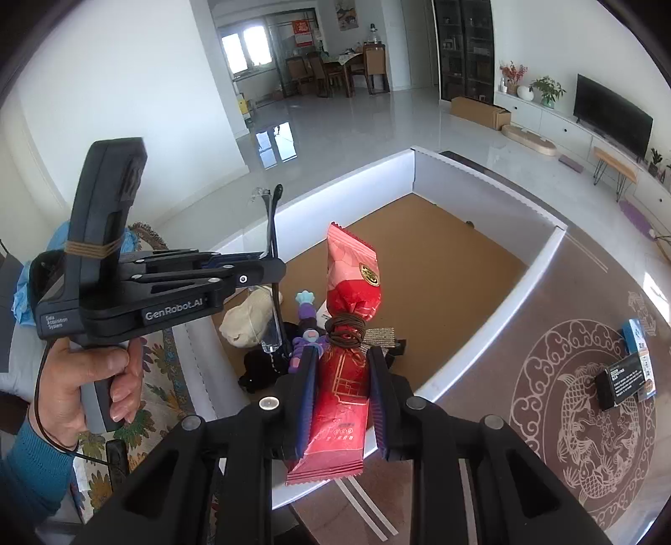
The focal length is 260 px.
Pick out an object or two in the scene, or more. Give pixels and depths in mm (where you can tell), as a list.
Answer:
- red snack packet (342,405): 102 mm
- dark round table (482,377): 260 mm
- black carton (622,384)
- blue box (639,340)

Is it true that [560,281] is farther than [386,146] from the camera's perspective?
No

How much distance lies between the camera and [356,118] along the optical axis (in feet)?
8.282

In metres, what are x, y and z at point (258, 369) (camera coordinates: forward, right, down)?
(0.281, -0.095, 0.096)

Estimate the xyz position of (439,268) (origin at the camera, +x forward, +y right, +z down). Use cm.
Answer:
(36.4, 14.8, -2.8)

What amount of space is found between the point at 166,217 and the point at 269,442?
226.2cm

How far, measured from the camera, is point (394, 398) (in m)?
0.085

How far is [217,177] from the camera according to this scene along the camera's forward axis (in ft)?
5.834

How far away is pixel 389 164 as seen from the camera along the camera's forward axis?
413 mm

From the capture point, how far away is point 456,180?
1.259ft

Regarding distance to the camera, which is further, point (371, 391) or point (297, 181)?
point (297, 181)

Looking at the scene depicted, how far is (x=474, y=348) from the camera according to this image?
185 millimetres

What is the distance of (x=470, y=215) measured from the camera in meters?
0.398

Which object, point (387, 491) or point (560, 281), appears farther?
point (560, 281)

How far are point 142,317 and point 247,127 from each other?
12.866ft

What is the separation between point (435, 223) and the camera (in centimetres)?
42.5

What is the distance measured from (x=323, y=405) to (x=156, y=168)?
208.9 centimetres

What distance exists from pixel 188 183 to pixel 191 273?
2045 millimetres
